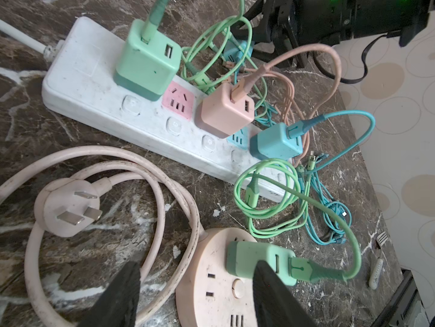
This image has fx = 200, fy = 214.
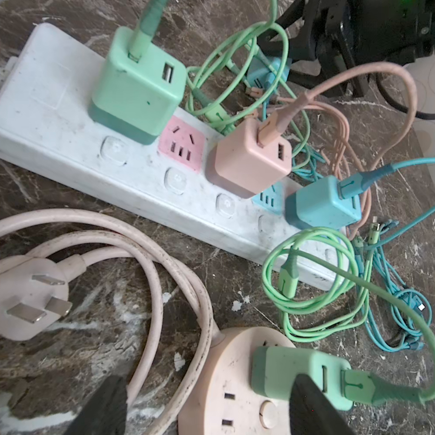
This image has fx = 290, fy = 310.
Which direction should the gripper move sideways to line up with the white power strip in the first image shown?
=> Left
